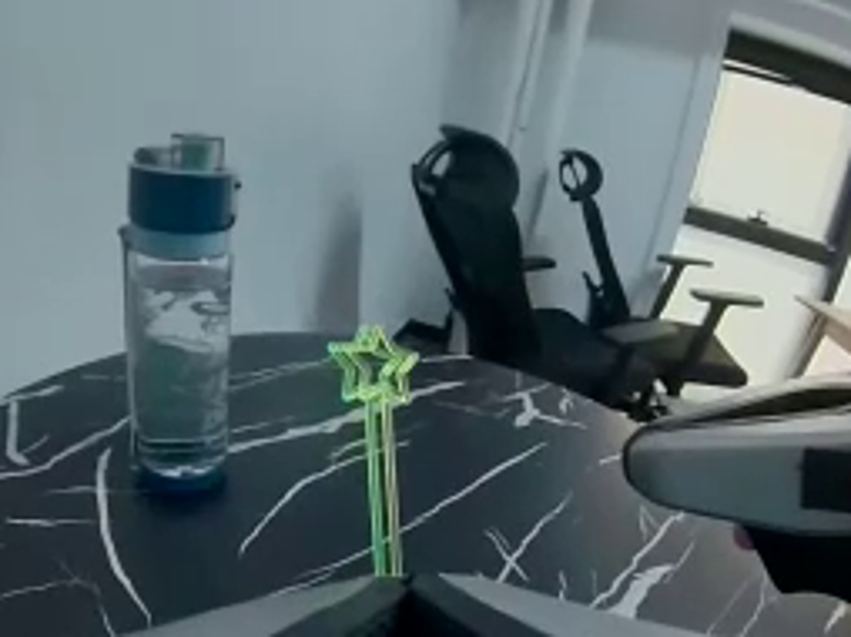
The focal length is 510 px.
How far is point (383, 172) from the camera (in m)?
1.602
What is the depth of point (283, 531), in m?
0.351
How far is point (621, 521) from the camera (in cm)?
42.2
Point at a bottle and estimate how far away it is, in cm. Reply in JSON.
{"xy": [179, 239], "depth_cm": 28.9}
